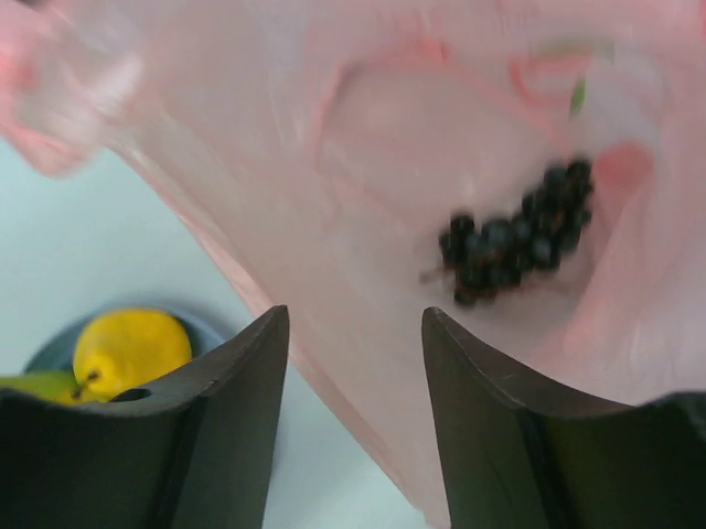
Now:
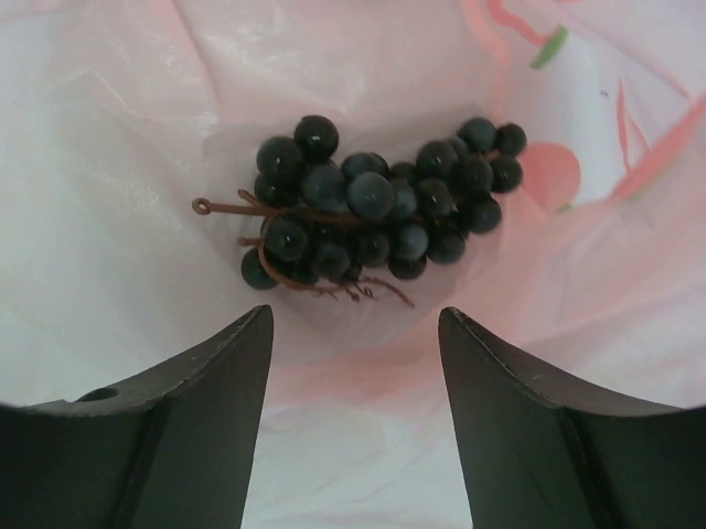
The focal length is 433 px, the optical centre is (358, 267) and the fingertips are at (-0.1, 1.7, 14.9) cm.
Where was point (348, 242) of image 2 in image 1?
[503, 265]
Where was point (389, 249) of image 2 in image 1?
[528, 260]
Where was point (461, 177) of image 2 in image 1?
[557, 203]
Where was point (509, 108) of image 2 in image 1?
[568, 145]
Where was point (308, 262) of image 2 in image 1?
[488, 284]
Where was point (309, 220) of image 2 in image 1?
[477, 263]
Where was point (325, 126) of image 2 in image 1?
[464, 216]
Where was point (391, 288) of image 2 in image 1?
[545, 282]
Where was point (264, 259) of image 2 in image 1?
[464, 291]
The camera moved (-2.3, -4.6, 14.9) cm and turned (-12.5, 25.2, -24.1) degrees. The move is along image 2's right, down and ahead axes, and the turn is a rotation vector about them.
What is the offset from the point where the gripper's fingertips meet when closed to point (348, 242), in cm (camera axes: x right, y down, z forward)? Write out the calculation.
Match in image 1: (503, 265)
Lens distortion: small
Without the rotation = (503, 265) rotated by (12.5, -25.2, 24.1) degrees = (321, 191)
Shift in y = 191 - 242 = -51 px
Pixels from centre = 191 - 267 = -76 px
Depth = (focal length · move down - pixels from centre · move ahead) / shift = (433 · (-4.6) - (-76) · 14.9) / (-51) = (-1991.8 - (-1132.4)) / (-51) = -859.4 / (-51) = 16.9 cm
Right of the camera = (x - centre x) · depth / focal length = (348 - 358) · 16.9 / 433 = -0.4 cm
Down from the camera = (y - centre y) · depth / focal length = (242 - 267) · 16.9 / 433 = -1.0 cm
From the fingertips = (right, down, depth) - fingertips = (-0.4, -1.0, 16.9) - (-0.1, 1.7, 14.9) = (-0.3, -2.7, 2.0) cm
Would closing now pinch that exact spot? no
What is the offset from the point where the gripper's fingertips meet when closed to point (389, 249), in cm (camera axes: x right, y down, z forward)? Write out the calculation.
Match in image 1: (528, 260)
Lens distortion: small
Without the rotation = (528, 260) rotated by (12.5, -25.2, 24.1) degrees = (343, 197)
Shift in y = 197 - 249 = -52 px
Pixels from centre = 197 - 267 = -70 px
Depth = (focal length · move down - pixels from centre · move ahead) / shift = (433 · (-4.6) - (-70) · 14.9) / (-52) = (-1991.8 - (-1043)) / (-52) = -948.8 / (-52) = 18.2 cm
Right of the camera = (x - centre x) · depth / focal length = (389 - 358) · 18.2 / 433 = 1.3 cm
Down from the camera = (y - centre y) · depth / focal length = (249 - 267) · 18.2 / 433 = -0.8 cm
From the fingertips = (right, down, depth) - fingertips = (1.3, -0.8, 18.2) - (-0.1, 1.7, 14.9) = (1.4, -2.5, 3.3) cm
Would closing now pinch that exact spot? no
